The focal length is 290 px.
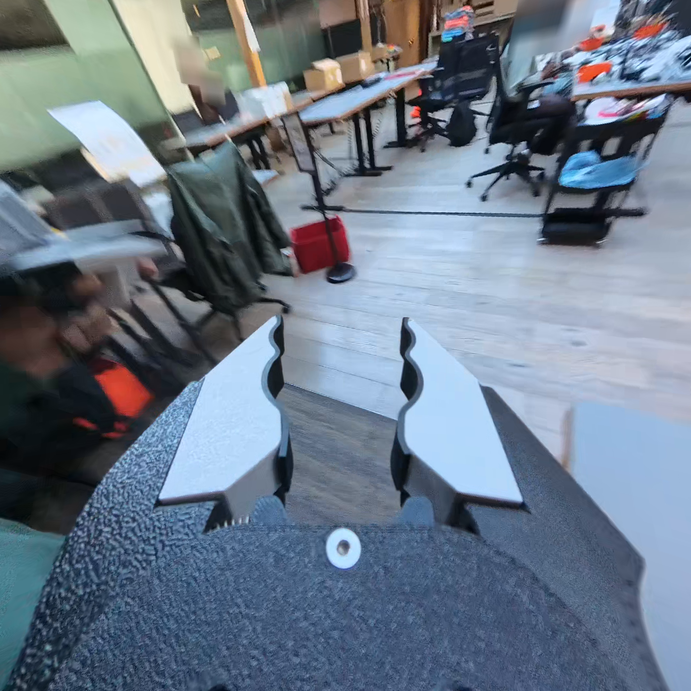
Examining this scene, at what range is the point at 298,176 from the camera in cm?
438.4

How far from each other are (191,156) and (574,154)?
4.057 metres

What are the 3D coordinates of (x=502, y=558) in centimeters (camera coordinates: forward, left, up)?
(4.9, -2.6, -3.6)

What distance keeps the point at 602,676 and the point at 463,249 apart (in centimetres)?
247.5

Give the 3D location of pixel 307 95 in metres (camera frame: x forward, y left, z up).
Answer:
(4.922, 0.639, 4.250)

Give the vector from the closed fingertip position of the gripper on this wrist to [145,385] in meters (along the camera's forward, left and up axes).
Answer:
(1.470, 1.117, -0.239)

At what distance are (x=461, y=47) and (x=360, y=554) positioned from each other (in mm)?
5253

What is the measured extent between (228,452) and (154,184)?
2335mm

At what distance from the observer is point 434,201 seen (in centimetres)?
290.1

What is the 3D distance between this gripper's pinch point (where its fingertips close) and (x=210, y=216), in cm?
147.3

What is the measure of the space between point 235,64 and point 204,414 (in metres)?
7.016

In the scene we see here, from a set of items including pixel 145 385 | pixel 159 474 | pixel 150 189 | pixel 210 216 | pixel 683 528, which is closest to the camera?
pixel 159 474

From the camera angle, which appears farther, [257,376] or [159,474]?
[257,376]

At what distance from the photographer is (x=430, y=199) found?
295.8cm

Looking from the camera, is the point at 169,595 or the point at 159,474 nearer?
the point at 169,595

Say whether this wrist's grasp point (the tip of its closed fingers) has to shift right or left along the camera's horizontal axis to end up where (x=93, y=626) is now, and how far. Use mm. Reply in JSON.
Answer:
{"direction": "left", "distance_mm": 38}

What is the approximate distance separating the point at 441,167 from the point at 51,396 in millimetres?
4110

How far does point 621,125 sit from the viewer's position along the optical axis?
60.02 inches

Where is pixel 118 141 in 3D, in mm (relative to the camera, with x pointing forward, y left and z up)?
(1664, 1301, 1171)

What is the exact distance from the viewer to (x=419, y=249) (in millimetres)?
2322

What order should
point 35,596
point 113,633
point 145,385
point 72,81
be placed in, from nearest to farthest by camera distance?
point 113,633 < point 35,596 < point 145,385 < point 72,81

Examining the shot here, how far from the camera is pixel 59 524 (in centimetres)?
126.7

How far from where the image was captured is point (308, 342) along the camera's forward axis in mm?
1796

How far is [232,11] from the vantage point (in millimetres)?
4427

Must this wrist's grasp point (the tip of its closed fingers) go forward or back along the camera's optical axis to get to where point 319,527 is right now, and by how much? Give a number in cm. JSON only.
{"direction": "back", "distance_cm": 10.0}

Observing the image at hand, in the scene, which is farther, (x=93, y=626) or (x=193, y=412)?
(x=193, y=412)

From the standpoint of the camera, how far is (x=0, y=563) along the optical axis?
10.15 inches
